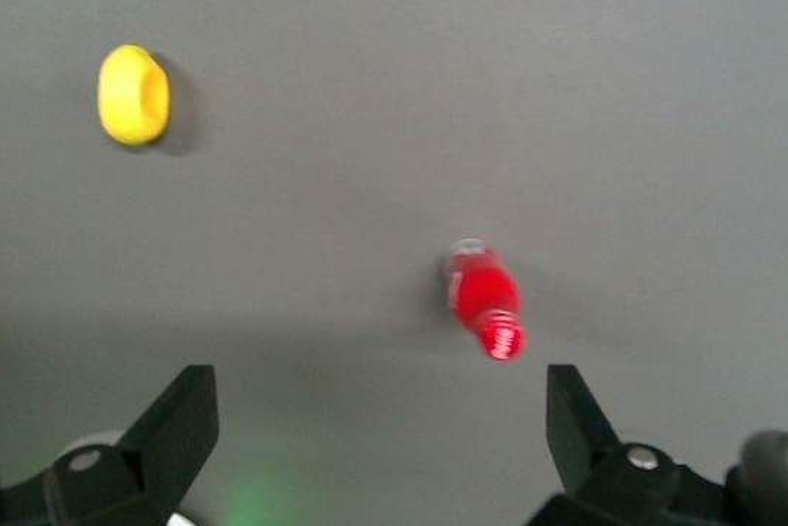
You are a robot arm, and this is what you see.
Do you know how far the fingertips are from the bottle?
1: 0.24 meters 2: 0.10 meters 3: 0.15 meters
1
